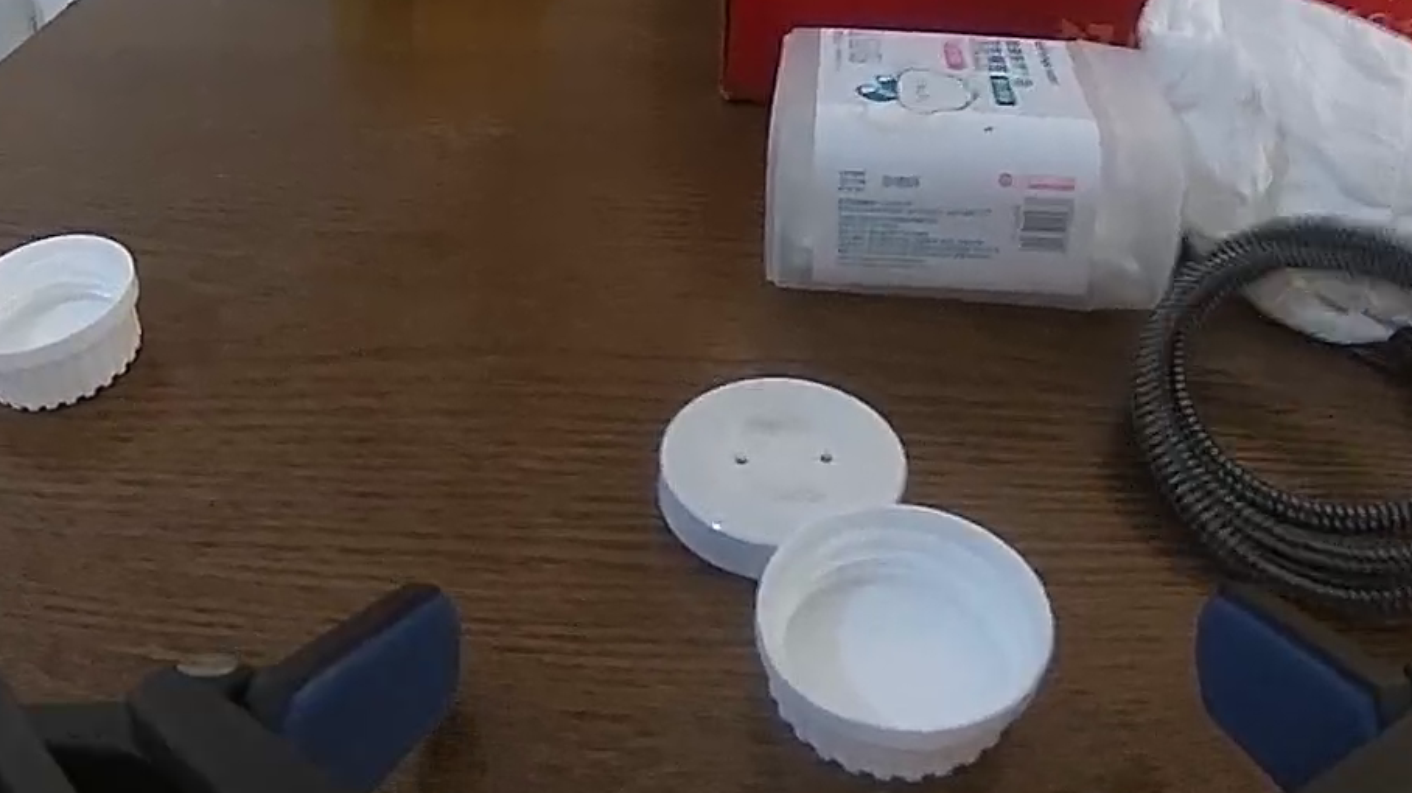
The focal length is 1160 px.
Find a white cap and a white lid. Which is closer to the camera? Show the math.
White cap: pixel (902, 628), depth: about 15.5 cm
White lid: pixel (756, 461), depth: about 18.6 cm
Comparison: 15.5 < 18.6
Closer to the camera: white cap
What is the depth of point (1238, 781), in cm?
15.4
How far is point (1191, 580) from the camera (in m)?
0.19
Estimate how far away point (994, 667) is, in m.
0.15
